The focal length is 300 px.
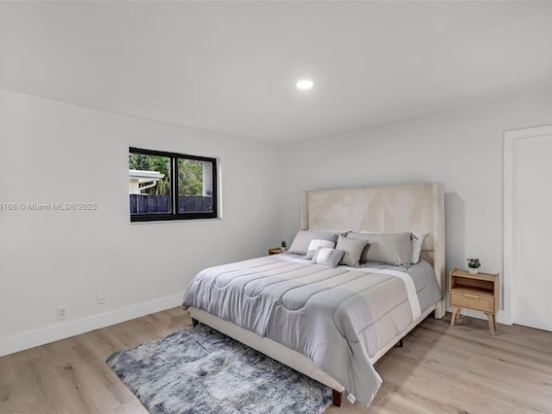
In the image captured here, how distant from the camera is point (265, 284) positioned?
2569mm

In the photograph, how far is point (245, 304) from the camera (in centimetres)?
255

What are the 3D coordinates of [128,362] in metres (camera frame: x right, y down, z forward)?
(-1.21, 1.29, 2.51)

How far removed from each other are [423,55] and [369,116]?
1.44 metres

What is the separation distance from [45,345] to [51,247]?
926mm

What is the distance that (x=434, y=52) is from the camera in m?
2.09

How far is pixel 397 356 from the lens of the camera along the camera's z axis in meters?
2.54

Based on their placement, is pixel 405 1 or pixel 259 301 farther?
pixel 259 301

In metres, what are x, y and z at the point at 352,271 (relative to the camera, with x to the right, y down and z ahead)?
(0.77, 0.65, 2.99)

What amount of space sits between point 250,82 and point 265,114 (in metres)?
0.92

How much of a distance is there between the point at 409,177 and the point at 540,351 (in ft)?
6.97

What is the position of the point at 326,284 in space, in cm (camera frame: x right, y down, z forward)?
(43, 66, 254)

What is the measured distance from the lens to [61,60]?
87.4 inches

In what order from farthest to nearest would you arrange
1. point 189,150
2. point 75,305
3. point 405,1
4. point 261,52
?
point 189,150 → point 75,305 → point 261,52 → point 405,1

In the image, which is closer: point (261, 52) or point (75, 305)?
point (261, 52)

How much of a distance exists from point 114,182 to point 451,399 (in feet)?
12.1

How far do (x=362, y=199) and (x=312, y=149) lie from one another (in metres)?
1.31

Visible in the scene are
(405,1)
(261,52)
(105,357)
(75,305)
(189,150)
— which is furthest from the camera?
(189,150)

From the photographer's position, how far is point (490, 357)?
8.16ft

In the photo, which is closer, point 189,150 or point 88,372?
point 88,372

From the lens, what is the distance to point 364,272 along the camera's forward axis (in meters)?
2.93

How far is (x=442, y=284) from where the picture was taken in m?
3.34

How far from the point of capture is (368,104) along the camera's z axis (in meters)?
3.16
